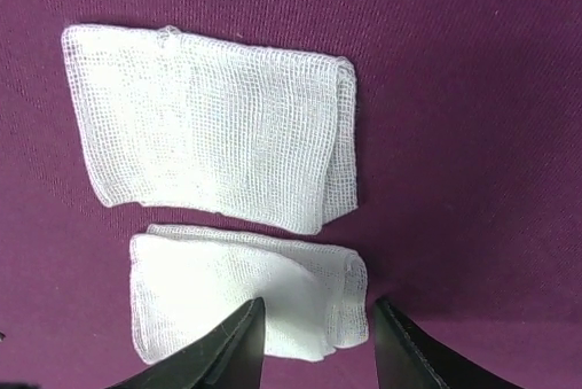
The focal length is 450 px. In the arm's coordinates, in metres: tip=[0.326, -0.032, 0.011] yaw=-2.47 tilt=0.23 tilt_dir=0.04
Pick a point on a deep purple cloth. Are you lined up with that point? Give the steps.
Deep purple cloth: at (514, 220)
Where the gripper would land: (317, 310)
Error right in the picture ≈ 0.051 m
Error up in the picture ≈ 0.045 m
Picture right, in the arm's axes = (cos(yaw), sin(yaw)) = (cos(-2.47), sin(-2.47)) = (-0.783, -0.622)
Picture up, in the arm's axes = (-sin(yaw), cos(yaw)) = (0.622, -0.783)
Move = error right · picture right + error up · picture up = 0.051 · (-0.783, -0.622) + 0.045 · (0.622, -0.783) = (-0.012, -0.067) m
Target = tip + move = (0.326, -0.032) + (-0.012, -0.067) = (0.314, -0.099) m
Length of the move = √((-0.012)² + (-0.067)²) = 0.068 m
Lined up (within 0.02 m)? 0.068 ≥ 0.02, so no
